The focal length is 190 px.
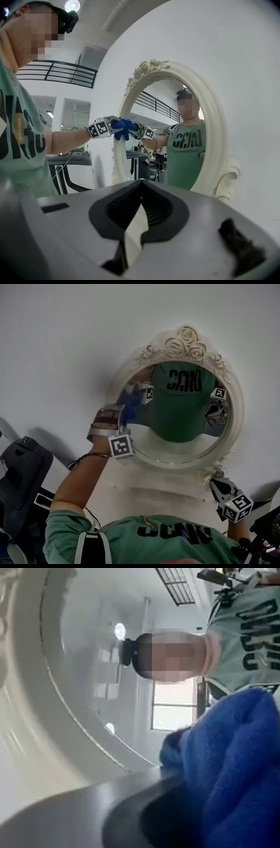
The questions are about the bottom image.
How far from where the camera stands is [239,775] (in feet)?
0.23

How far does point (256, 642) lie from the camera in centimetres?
42.8

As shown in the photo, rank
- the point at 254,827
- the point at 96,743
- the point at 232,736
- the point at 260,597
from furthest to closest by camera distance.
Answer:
the point at 260,597 → the point at 96,743 → the point at 232,736 → the point at 254,827

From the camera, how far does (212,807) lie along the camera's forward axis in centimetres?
7.3

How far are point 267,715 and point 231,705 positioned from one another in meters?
0.02

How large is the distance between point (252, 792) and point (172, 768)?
4.6 centimetres

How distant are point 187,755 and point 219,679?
1.688ft

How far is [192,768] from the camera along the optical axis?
89 mm

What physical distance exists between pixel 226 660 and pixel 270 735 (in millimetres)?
502

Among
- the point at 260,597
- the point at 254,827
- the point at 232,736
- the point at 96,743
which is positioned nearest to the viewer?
the point at 254,827

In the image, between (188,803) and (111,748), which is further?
(111,748)

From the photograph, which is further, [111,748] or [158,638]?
[158,638]

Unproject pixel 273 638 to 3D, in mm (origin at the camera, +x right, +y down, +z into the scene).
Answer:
(341, -179, 392)

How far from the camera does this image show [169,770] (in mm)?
102

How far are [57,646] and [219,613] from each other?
0.53m

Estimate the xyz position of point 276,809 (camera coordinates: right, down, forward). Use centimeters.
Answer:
(4.7, 4.3, 5.9)

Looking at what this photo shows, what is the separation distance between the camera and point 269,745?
0.07 meters

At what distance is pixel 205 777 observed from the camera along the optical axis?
8.2 cm

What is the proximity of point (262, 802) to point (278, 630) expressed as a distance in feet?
1.66

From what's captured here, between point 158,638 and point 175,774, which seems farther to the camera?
point 158,638

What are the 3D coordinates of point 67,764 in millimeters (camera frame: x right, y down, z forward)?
(-44, 33, 122)

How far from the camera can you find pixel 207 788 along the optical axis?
80 mm

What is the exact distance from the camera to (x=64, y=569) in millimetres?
205
